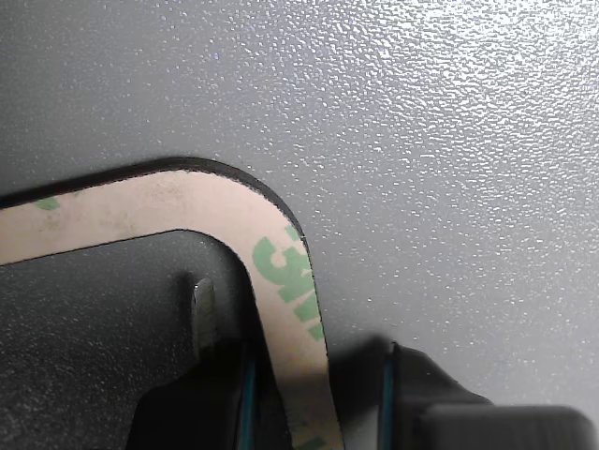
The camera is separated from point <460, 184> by 114 millimeters.
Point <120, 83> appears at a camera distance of 99 millimeters.
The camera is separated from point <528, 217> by 118 millimeters.
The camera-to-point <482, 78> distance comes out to 105 millimeters.
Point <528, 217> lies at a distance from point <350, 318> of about 40 millimeters.
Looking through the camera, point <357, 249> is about 117 millimeters away.
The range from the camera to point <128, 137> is 104 millimeters.
